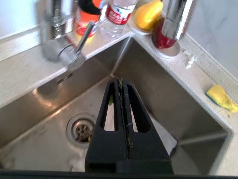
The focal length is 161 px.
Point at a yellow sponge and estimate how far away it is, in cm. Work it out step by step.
Pixel: (222, 98)
Opposite edges: (210, 87), (235, 112)
Size in pixels = sqrt((235 - 210)**2 + (112 - 87)**2) = 35 px
True size ~ 9.4 cm
Depth = focal length * true size / size in pixels = 161 * 9.4 / 35 = 43.2 cm
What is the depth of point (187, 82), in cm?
46.5
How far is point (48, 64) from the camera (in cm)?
36.2
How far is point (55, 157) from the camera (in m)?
0.514
